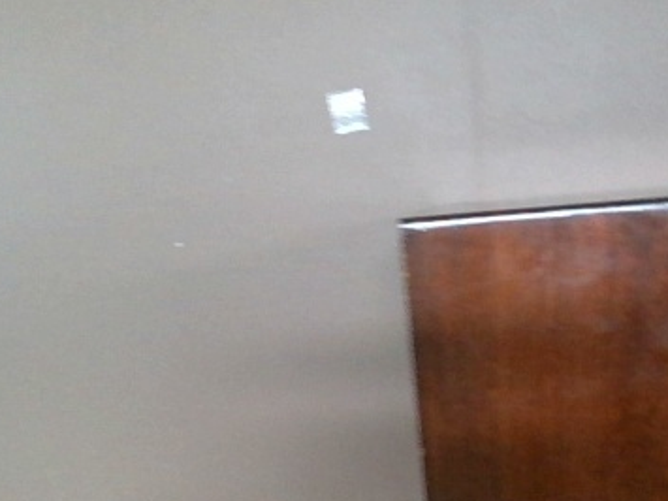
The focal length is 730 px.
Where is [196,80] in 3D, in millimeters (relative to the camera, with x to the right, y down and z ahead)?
(-99, -126, 575)

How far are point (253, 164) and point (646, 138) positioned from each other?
29.2 cm

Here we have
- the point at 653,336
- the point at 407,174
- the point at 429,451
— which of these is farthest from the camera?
the point at 407,174

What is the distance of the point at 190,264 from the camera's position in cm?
59.0

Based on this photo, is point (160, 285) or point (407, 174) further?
point (160, 285)

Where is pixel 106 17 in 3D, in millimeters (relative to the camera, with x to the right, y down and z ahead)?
(-166, -171, 586)

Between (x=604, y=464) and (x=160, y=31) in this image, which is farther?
(x=160, y=31)

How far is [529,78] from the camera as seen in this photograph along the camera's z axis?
0.52 m

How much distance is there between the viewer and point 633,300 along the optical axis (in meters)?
0.32

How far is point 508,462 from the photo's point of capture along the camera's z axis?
0.34m

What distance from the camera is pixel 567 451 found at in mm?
332

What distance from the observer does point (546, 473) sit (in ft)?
1.10

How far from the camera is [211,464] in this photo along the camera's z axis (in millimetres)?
602

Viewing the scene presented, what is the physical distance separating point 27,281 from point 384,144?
30.7 cm

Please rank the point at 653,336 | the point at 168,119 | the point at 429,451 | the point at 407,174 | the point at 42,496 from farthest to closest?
the point at 42,496
the point at 168,119
the point at 407,174
the point at 429,451
the point at 653,336

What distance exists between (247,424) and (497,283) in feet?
1.06

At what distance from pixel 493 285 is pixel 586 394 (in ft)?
0.22

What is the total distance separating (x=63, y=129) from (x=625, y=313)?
1.494 ft

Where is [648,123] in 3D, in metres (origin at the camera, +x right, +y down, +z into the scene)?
(0.226, -0.092, 0.507)

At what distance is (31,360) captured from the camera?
2.058ft

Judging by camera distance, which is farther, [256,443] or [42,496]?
[42,496]

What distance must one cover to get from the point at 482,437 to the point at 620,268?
4.08 inches

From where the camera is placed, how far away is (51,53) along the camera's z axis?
1.960ft
